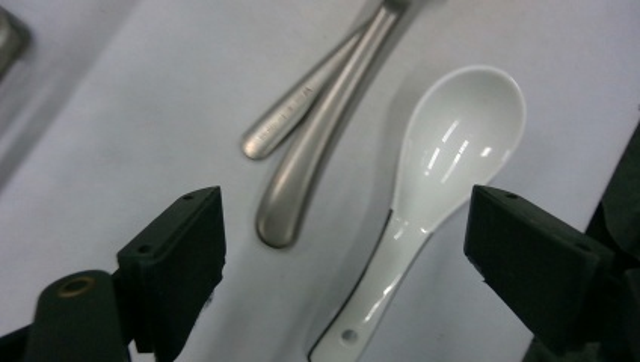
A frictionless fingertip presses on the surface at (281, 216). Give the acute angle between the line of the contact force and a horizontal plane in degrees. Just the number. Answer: 87
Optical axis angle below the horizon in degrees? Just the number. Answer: 83
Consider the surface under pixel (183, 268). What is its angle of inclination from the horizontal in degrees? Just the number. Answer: 81
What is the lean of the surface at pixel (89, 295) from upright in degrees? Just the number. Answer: 26
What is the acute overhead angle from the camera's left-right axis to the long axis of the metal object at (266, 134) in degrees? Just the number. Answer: 48
